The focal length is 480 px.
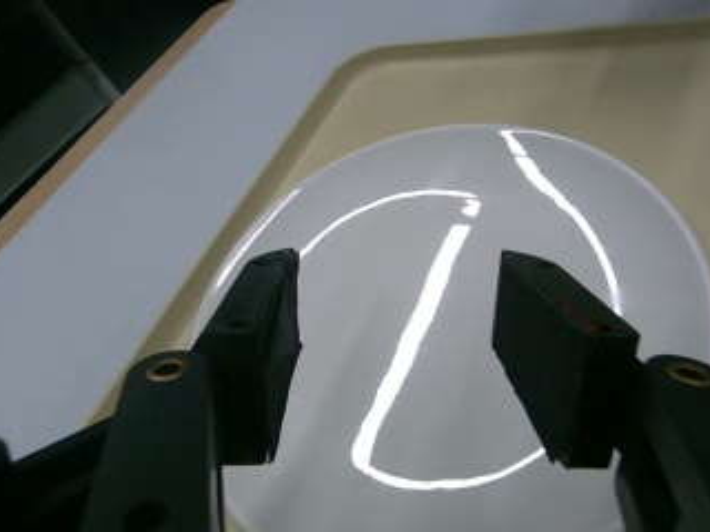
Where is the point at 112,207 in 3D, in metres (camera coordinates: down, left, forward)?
(-0.043, 0.180, 0.354)

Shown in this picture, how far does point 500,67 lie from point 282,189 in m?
0.152

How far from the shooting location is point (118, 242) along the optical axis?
323 mm

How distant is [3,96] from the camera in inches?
58.35

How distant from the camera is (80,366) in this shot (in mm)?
262

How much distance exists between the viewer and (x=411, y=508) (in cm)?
16.2

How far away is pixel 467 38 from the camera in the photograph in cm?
30.4

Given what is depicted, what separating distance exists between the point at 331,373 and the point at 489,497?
77 millimetres

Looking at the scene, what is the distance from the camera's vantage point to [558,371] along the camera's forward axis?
0.260 feet

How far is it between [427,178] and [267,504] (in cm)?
16.6

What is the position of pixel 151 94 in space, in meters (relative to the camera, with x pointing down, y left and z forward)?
(-0.165, 0.195, 0.459)

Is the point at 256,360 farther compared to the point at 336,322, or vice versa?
the point at 336,322

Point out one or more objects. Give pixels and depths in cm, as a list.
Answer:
- plate [402,167]: 25.3 cm

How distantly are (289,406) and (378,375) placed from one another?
39 millimetres

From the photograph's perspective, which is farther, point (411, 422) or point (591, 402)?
point (411, 422)

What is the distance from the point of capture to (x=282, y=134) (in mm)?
336

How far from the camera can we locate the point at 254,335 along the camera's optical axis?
0.243ft

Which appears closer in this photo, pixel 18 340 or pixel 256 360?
pixel 256 360
